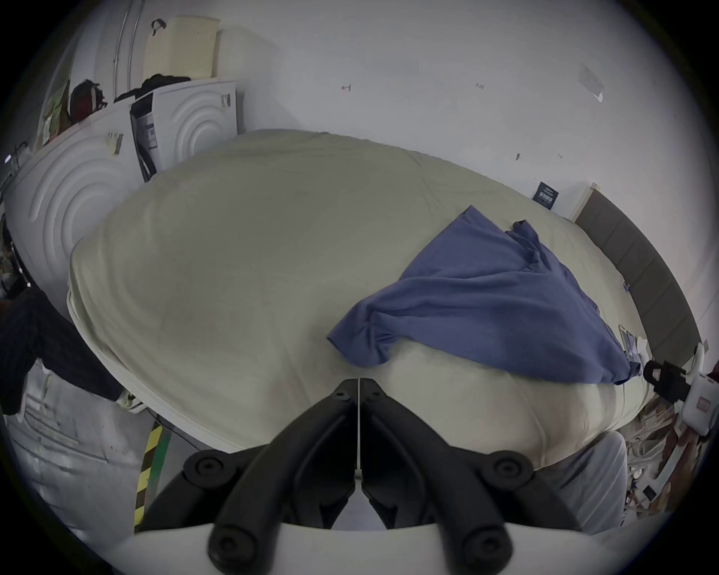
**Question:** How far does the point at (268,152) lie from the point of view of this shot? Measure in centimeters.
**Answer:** 55.3 centimeters.

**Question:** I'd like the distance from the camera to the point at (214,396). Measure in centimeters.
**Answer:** 14.5 centimeters.

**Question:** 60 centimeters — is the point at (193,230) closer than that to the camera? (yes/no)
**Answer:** Yes.

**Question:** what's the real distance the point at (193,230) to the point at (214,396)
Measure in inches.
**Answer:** 10.9 inches.

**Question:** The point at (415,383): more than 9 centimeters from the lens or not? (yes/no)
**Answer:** Yes.

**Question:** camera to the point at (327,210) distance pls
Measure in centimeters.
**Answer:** 34.9 centimeters.

